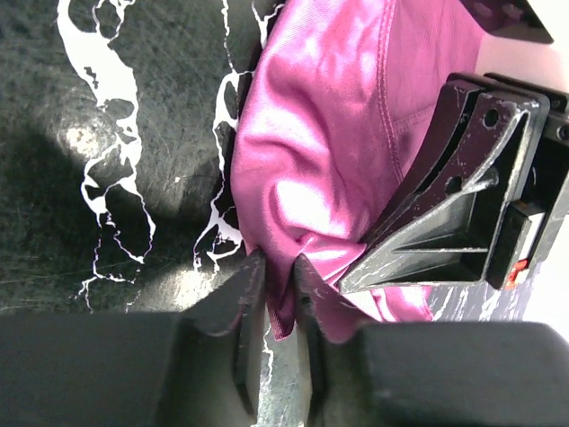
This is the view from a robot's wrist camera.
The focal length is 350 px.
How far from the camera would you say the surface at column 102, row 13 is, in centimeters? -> Approximately 10.5 cm.
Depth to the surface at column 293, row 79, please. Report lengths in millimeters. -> Approximately 155 mm.
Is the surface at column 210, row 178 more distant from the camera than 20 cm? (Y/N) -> N.
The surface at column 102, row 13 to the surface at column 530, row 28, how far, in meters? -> Approximately 0.166 m.
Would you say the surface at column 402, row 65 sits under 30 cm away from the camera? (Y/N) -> Y.
